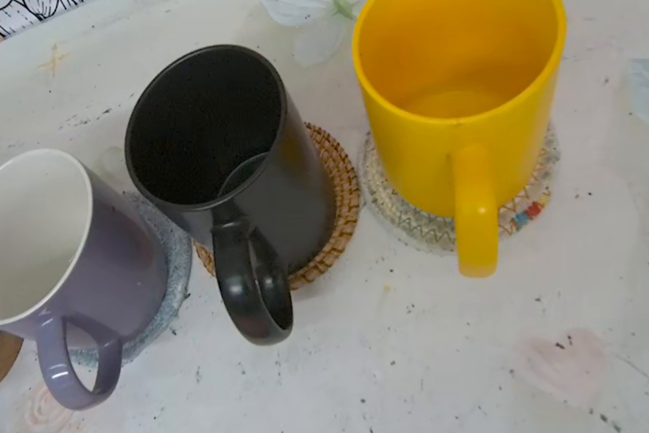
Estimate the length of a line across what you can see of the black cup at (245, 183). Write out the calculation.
Actual size ~ 12.2 cm
Edges: (163, 69), (304, 265)
Size in the image = sqrt((304 - 163)**2 + (265 - 69)**2) = 241 px
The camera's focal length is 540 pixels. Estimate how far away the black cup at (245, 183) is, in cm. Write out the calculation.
Distance from the camera = focal length * actual size / size in the image = 540 * 12.2 / 241 = 27.3 cm
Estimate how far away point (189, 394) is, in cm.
30.1
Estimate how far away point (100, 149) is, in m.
0.403
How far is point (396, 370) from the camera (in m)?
0.269
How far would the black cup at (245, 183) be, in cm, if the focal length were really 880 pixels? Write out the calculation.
Distance from the camera = focal length * actual size / size in the image = 880 * 12.2 / 241 = 44.5 cm
